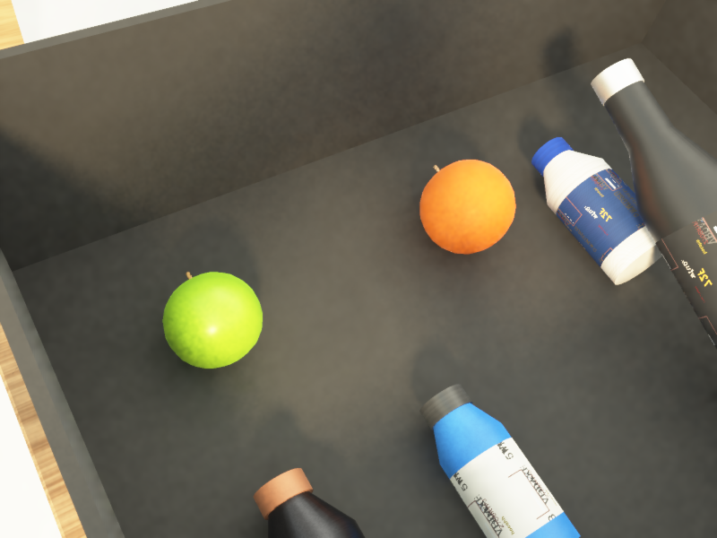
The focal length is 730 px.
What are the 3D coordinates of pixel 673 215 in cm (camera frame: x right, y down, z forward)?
(19.7, -3.3, 45.6)

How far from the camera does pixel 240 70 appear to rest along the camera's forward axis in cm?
44.2

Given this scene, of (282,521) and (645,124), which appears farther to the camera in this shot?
(645,124)

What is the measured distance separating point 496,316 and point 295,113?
199 millimetres

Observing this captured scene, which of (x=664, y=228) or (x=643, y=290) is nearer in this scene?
(x=664, y=228)

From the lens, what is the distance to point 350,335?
1.593ft

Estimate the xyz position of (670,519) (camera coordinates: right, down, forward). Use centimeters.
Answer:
(19.2, 15.4, 44.9)

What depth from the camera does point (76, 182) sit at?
0.443 metres

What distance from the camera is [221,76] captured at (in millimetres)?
438

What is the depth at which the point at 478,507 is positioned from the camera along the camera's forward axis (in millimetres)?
407

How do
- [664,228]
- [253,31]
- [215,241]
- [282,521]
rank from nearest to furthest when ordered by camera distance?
[282,521] < [253,31] < [664,228] < [215,241]

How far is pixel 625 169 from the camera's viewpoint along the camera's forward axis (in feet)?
1.984

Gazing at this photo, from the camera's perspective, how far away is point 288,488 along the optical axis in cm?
38.5

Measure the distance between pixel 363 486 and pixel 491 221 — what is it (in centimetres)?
19.1

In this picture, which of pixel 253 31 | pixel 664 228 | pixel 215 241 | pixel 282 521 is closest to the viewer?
pixel 282 521

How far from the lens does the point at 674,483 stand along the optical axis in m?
0.462

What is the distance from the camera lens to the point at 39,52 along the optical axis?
1.178 feet

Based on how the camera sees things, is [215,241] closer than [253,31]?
No

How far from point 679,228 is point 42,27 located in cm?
189.8

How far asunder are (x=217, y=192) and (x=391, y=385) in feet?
0.616

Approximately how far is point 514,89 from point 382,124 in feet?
0.469

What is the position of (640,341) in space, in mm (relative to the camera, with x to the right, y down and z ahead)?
(199, 51, 516)

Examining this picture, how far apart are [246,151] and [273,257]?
7.6 centimetres
